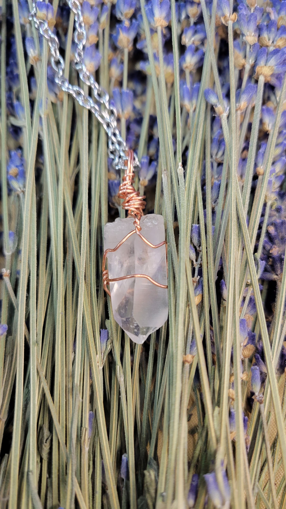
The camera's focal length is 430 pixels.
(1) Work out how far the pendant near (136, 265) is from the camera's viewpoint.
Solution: around 96 mm
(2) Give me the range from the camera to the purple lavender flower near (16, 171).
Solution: around 105 mm
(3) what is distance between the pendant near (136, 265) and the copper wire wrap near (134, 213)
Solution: around 13 mm
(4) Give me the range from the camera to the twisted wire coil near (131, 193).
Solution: around 102 mm
